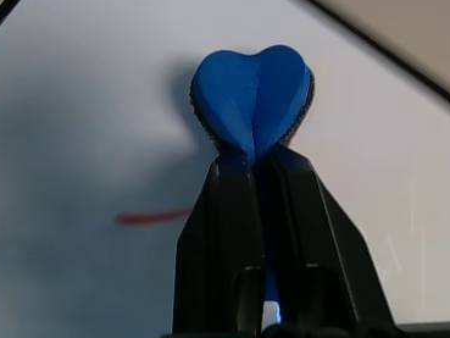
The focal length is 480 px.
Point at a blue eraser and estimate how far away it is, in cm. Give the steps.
Position in the image: (248, 92)
Opposite edges: (205, 127), (302, 58)
Apparent size = sqrt((302 - 205)^2 + (127 - 58)^2) = 119 px
Real size ≈ 3.9 cm
Depth = focal length * real size / apparent size = 480 * 3.9 / 119 = 15.7 cm
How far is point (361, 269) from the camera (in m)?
0.09
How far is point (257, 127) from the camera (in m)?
0.14
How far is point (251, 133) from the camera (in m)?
0.14
